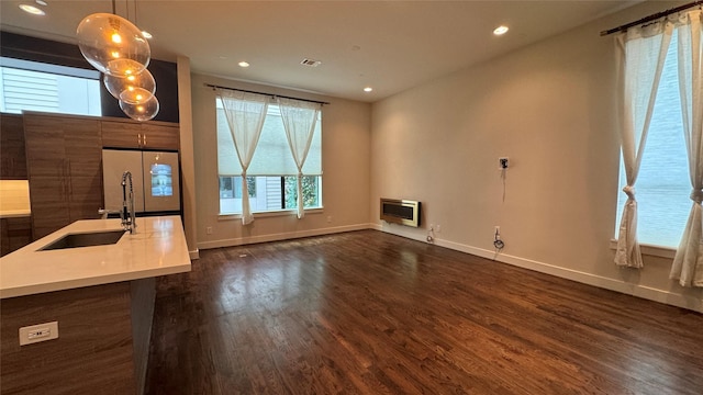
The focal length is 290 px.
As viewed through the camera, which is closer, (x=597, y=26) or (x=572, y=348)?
(x=572, y=348)

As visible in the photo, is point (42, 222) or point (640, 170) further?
point (42, 222)

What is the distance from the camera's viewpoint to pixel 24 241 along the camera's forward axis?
3.57 metres

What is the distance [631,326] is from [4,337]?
3924 mm

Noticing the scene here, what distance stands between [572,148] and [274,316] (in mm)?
3832

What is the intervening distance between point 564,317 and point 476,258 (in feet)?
6.17

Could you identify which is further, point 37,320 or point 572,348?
point 572,348

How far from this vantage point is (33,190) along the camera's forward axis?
11.2 feet

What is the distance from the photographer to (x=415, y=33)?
11.3 feet

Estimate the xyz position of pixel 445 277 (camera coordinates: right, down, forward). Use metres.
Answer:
(1.18, 1.00, 3.61)

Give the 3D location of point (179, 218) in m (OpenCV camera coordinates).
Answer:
(-1.67, 0.21, 2.78)

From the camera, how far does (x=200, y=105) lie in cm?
483

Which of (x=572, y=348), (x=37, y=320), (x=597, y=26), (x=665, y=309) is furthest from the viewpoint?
(x=597, y=26)

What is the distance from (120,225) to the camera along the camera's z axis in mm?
2438

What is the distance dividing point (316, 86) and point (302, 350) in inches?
186

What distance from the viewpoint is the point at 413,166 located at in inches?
224

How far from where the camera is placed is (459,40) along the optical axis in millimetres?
3627

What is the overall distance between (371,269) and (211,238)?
118 inches

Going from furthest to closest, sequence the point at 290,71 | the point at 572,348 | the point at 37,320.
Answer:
the point at 290,71 > the point at 572,348 > the point at 37,320

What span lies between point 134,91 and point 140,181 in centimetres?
184

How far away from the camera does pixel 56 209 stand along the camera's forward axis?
354 cm

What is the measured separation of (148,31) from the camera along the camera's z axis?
11.1 feet

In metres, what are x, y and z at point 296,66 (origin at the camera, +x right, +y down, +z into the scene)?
(-0.87, -2.06, 4.49)
